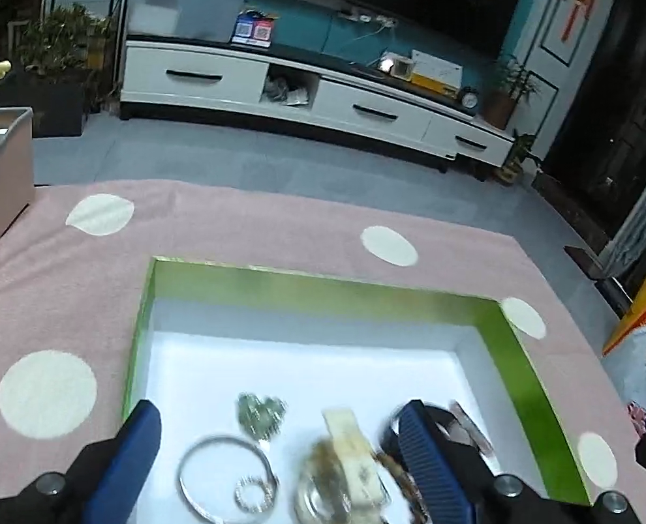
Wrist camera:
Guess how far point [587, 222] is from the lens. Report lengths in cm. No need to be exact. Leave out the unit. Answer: 225
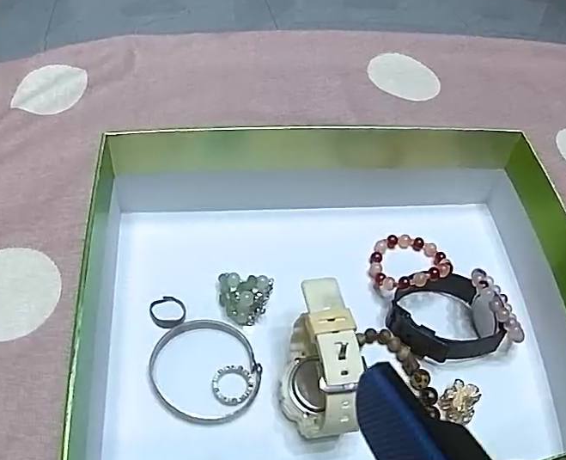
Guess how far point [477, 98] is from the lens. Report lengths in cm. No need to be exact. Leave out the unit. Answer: 47
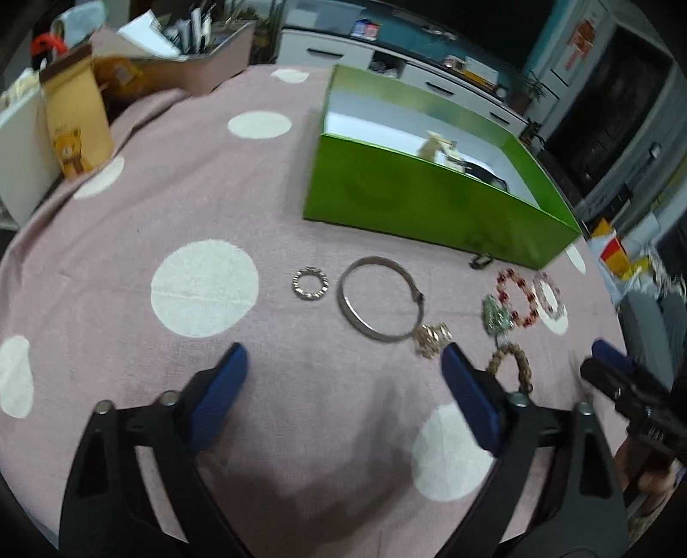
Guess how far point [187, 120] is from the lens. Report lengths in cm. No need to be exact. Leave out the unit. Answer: 23
